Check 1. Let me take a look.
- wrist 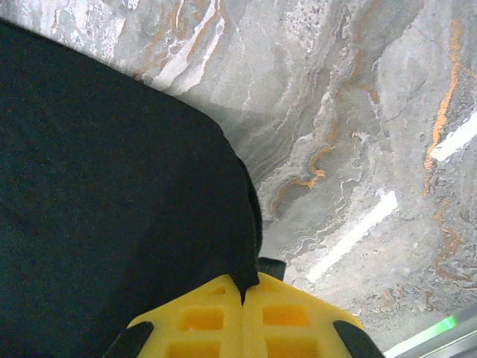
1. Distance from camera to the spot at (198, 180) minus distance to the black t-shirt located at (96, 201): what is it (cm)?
Approximately -3.2 cm.
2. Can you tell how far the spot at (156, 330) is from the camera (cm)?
Roughly 6.1 cm.
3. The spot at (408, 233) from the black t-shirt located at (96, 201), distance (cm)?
I get 18.7 cm.
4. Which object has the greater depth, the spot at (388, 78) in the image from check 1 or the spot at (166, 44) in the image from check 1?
the spot at (166, 44) in the image from check 1
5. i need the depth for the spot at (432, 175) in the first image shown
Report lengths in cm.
Close to 12.3 cm.
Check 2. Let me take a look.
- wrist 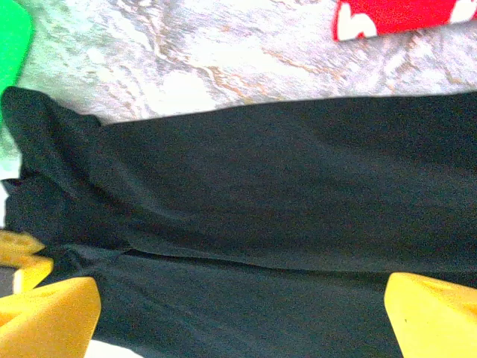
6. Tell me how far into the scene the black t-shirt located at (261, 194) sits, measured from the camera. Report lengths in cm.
Depth: 23.5 cm.
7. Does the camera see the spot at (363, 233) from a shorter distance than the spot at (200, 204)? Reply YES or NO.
YES.
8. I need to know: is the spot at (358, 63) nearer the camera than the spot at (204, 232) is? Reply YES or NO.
YES.
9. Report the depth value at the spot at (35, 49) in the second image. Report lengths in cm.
It's about 43.8 cm away.
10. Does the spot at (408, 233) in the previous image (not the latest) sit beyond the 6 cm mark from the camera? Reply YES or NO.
YES.
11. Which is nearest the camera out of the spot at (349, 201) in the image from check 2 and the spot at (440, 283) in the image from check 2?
the spot at (440, 283) in the image from check 2
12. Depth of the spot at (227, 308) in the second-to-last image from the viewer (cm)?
Somewhere near 6.9 cm.
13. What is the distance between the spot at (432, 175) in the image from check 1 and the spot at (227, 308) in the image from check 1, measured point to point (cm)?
That's roughly 10.5 cm.
